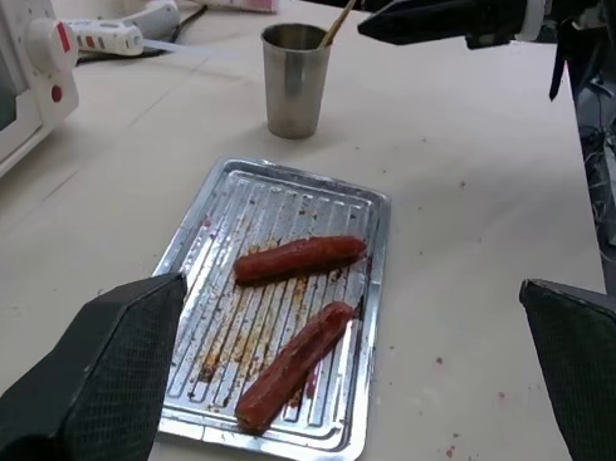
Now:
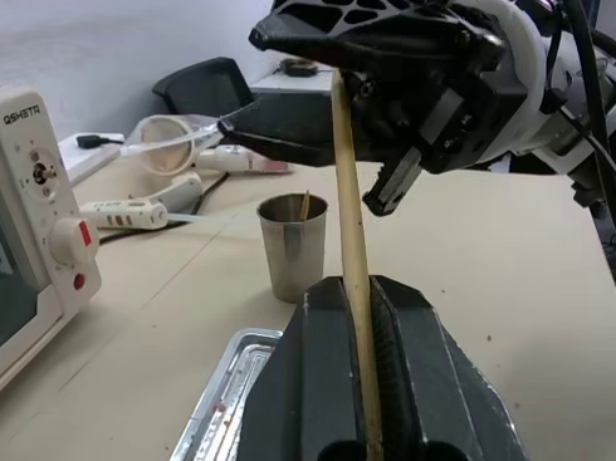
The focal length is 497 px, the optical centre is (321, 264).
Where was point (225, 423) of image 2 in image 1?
[211, 236]
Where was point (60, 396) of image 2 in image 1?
[45, 205]
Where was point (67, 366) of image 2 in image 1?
[48, 179]
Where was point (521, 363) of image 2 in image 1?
[489, 207]
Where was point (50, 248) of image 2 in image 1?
[27, 49]
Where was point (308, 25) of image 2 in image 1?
out of view
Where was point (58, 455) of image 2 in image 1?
[49, 254]
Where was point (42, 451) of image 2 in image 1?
[32, 250]
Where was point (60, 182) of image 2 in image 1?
out of view
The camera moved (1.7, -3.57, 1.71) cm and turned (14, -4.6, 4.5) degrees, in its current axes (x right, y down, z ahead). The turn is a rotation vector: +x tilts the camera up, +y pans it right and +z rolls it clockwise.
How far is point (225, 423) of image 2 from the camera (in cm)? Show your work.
Same point in image 1: (211, 236)
Lens distortion: small
With the camera's turn undone = (211, 236) rotated by (-14, 4.6, -4.5) degrees = (254, 365)
Shift in y = 365 − 423 = -58 px
Pixels from centre = 365 − 264 = 101 px
Depth = (focal length × move down − pixels from centre × move ahead) / shift = (497 × (-3.57) − 101 × 1.71) / (-58) = (-1774.29 − 172.71) / (-58) = -1947 / (-58) = 33.6 cm
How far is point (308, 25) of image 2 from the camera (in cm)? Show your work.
Same point in image 1: out of view, so can't triangulate
Estimated depth ≈ 13.5 cm
